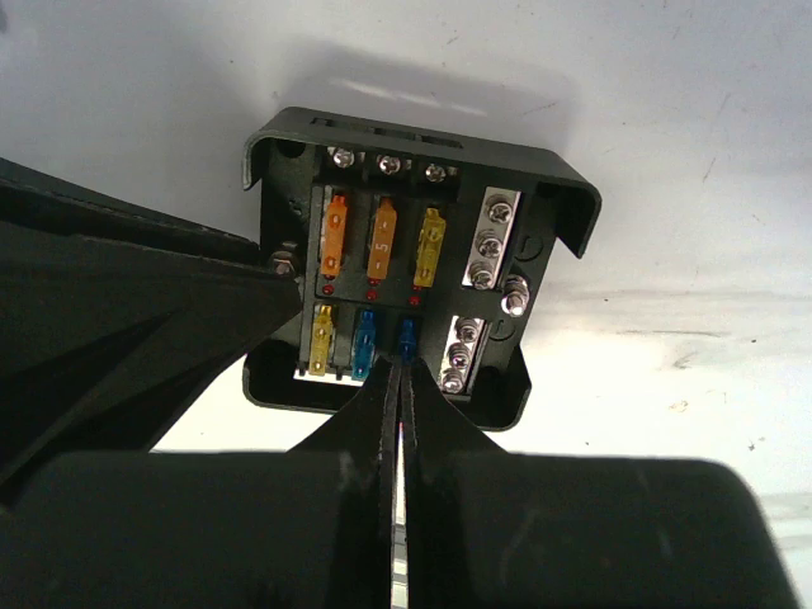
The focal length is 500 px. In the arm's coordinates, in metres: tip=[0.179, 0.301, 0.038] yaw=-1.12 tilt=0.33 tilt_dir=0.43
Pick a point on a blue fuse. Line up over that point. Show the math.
Blue fuse: at (364, 335)
Spot straight below the gripper: (391, 351)
Offset right in the picture ≈ -0.007 m
Offset up in the picture ≈ 0.008 m
Picture right, in the arm's axes = (cos(yaw), sin(yaw)) = (cos(-1.12), sin(-1.12)) = (0.436, -0.900)
Picture up, in the arm's axes = (-sin(yaw), cos(yaw)) = (0.900, 0.436)
Move = offset right · picture right + offset up · picture up = -0.007 · (0.436, -0.900) + 0.008 · (0.900, 0.436) = (0.004, 0.010) m
New position = tip + move = (0.179, 0.301) + (0.004, 0.010) = (0.183, 0.311) m
Distance to move = √(0.004² + 0.010²) = 0.011 m
Already lined up (within 0.02 m)? 0.011 < 0.02, so yes
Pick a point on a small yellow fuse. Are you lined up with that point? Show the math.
Small yellow fuse: at (433, 231)
Spot straight below the gripper: (391, 351)
Offset right in the picture ≈ 0.012 m
Offset up in the picture ≈ 0.042 m
Picture right, in the arm's axes = (cos(yaw), sin(yaw)) = (cos(-1.12), sin(-1.12)) = (0.436, -0.900)
Picture up, in the arm's axes = (-sin(yaw), cos(yaw)) = (0.900, 0.436)
Move = offset right · picture right + offset up · picture up = 0.012 · (0.436, -0.900) + 0.042 · (0.900, 0.436) = (0.043, 0.008) m
New position = tip + move = (0.179, 0.301) + (0.043, 0.008) = (0.222, 0.309) m
Distance to move = √(0.043² + 0.008²) = 0.044 m
Lined up (within 0.02 m)? 0.044 ≥ 0.02, so no
